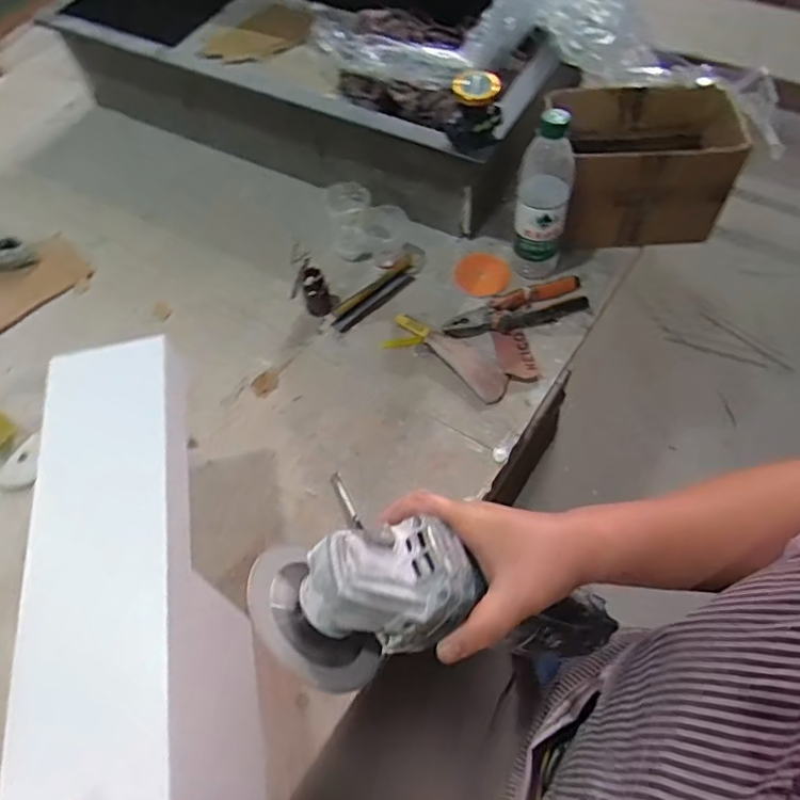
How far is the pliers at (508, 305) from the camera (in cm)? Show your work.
Edges: (441, 333), (582, 295)
Physical size across the line of sight ≈ 19.9 cm
Size in pixels = sqrt((582 - 441)^2 + (333 - 295)^2) = 146 px
Focal length ≈ 600 px
Depth = focal length * physical size / size in pixels = 600 * 19.9 / 146 = 81.8 cm
